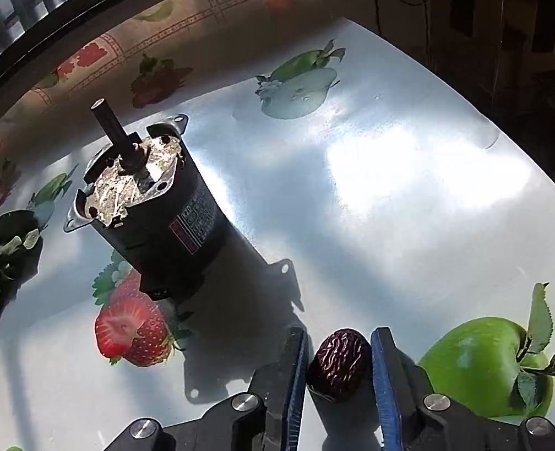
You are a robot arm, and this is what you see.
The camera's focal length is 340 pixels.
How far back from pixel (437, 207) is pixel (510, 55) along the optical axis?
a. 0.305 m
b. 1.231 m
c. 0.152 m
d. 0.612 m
d

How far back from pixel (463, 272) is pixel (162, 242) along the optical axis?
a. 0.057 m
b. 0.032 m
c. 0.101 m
b

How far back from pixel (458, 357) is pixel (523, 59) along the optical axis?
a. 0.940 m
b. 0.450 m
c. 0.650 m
c

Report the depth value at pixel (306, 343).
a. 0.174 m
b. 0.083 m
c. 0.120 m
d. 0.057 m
c

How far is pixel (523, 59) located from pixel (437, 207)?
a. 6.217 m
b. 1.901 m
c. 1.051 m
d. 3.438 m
c

